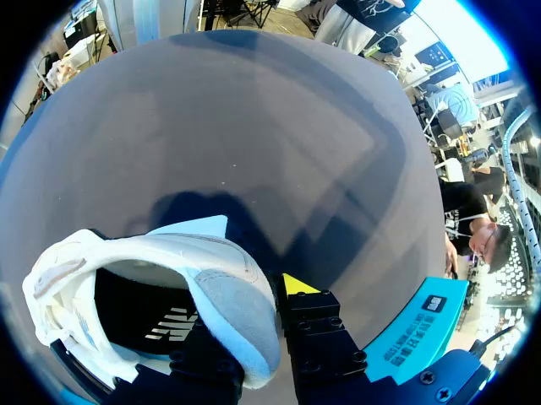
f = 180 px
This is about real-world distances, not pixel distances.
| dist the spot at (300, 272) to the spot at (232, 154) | 15.0 cm |
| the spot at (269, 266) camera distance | 18.1 cm |
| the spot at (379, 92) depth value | 31.5 cm |
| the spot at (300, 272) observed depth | 19.3 cm |
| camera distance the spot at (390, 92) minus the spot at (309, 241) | 14.4 cm |
